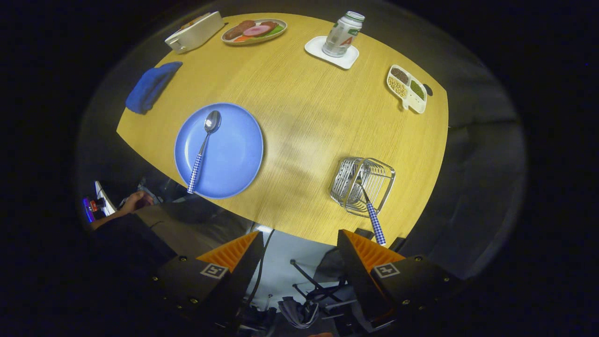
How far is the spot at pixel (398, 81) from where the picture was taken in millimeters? Around 285 millimetres.
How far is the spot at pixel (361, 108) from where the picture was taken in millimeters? Around 300 millimetres.
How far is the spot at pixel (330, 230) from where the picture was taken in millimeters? Around 343 millimetres.
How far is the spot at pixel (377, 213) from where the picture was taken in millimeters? Around 236 millimetres.
